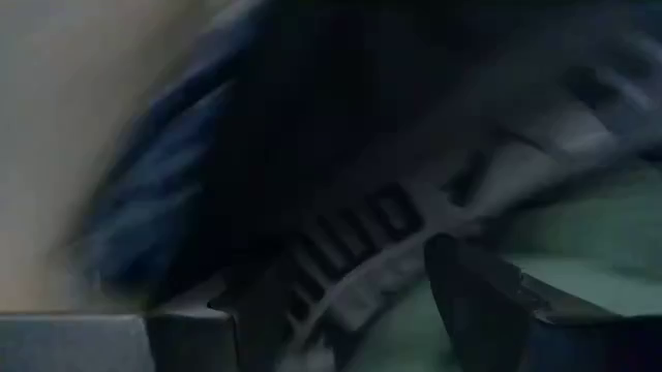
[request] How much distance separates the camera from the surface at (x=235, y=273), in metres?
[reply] 0.073 metres or so.
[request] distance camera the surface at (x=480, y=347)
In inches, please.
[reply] The camera is 2.9 inches from the surface at (x=480, y=347).
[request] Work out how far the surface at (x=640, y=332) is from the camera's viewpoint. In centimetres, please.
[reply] 4.1 centimetres from the camera.
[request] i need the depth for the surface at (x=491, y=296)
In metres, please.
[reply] That's 0.069 metres.
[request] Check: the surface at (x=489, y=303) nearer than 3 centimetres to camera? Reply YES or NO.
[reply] NO.
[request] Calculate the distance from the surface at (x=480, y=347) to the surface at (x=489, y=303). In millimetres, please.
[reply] Roughly 12 millimetres.
